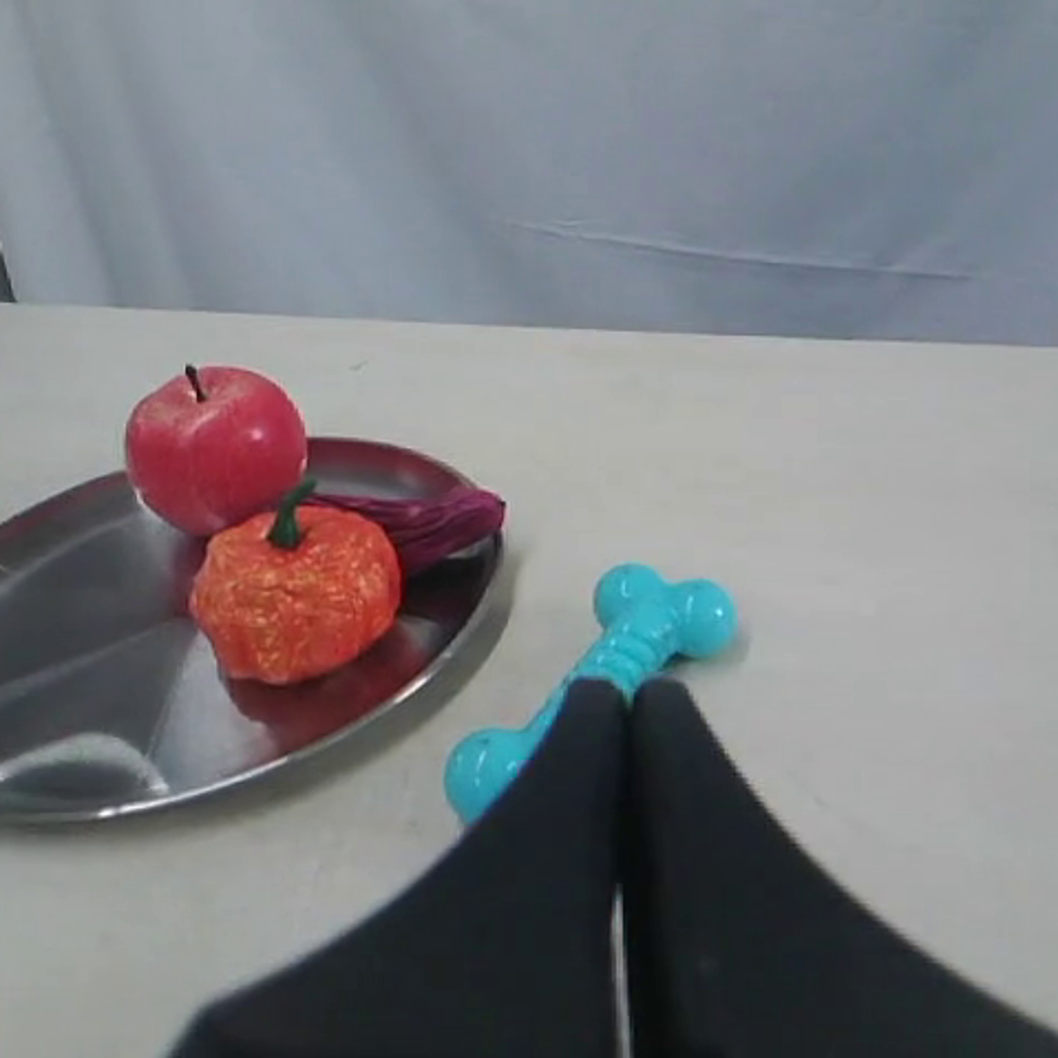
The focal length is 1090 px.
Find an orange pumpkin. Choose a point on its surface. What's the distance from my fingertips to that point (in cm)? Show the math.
Where the fingertips would meet: at (617, 790), depth ≈ 12.0 cm
Orange pumpkin: at (299, 593), depth ≈ 40.8 cm
Ahead = object depth - fingertip depth = 40.8 - 12.0 = 28.8 cm
Right of the fingertips ≈ -11.5 cm
Down from the fingertips ≈ 0.7 cm
Distance = sqrt(ahead^2 + right^2 + down^2) = sqrt(28.8^2 + (-11.5)^2 + 0.7^2) = 31.0 cm
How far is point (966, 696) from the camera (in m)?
0.397
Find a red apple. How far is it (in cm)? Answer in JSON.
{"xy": [215, 449], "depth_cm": 49.0}
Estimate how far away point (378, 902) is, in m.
0.342
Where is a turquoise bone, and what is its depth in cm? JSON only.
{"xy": [639, 630], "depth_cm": 40.7}
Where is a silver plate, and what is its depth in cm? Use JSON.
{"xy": [54, 665], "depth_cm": 45.1}
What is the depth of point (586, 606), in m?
0.462
